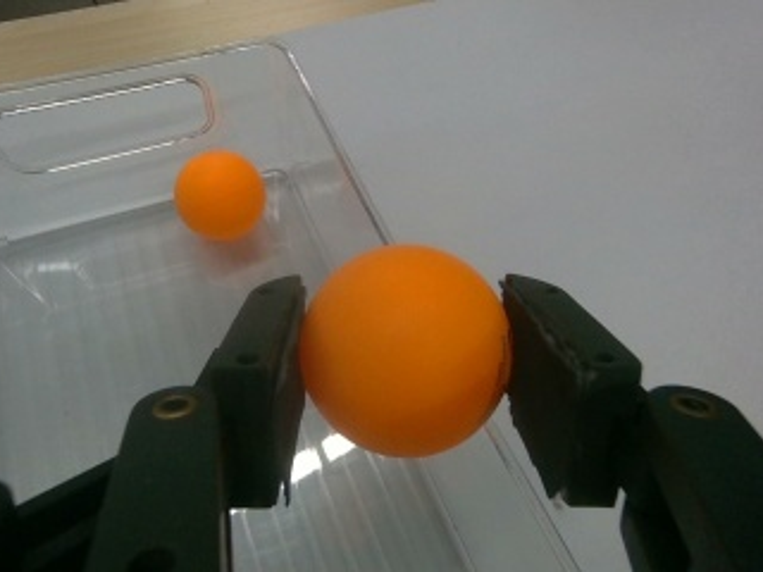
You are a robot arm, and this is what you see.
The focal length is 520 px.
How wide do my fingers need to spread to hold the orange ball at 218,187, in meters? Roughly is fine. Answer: About 0.04 meters across.
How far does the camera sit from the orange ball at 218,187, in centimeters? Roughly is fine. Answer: That's 22 centimeters.
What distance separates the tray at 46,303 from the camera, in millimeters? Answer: The tray at 46,303 sits about 227 millimeters away.
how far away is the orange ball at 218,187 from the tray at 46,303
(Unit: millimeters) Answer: roughly 93 millimeters
